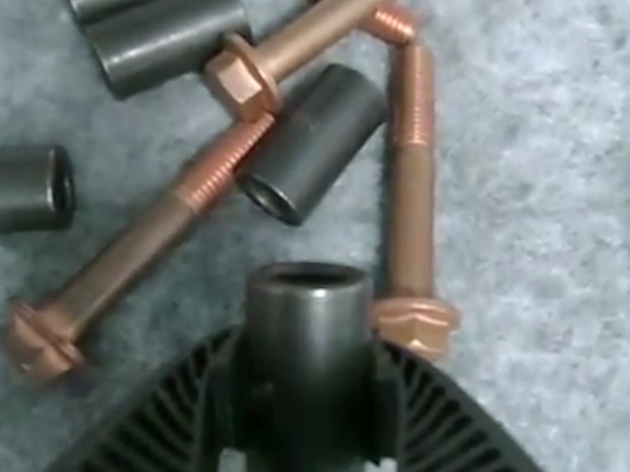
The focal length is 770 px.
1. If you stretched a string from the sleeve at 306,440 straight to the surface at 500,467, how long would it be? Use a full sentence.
The real-world distance between the sleeve at 306,440 and the surface at 500,467 is approximately 3.3 cm.
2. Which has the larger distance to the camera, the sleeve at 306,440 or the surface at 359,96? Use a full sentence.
Of the sleeve at 306,440 and the surface at 359,96, the more distant from the viewpoint is the surface at 359,96.
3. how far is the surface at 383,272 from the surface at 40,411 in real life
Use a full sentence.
The straight-line distance between the surface at 40,411 and the surface at 383,272 is 7.4 cm.
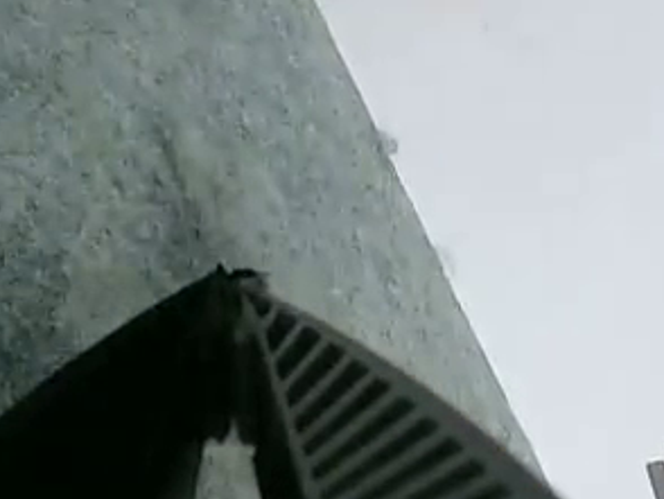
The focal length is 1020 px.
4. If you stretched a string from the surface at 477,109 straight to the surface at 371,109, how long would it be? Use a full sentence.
The real-world distance between the surface at 477,109 and the surface at 371,109 is approximately 5.0 cm.
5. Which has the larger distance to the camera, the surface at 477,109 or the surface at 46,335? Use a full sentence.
Of the surface at 477,109 and the surface at 46,335, the more distant from the viewpoint is the surface at 477,109.
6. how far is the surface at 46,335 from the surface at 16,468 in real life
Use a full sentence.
The straight-line distance between the surface at 16,468 and the surface at 46,335 is 15.3 cm.
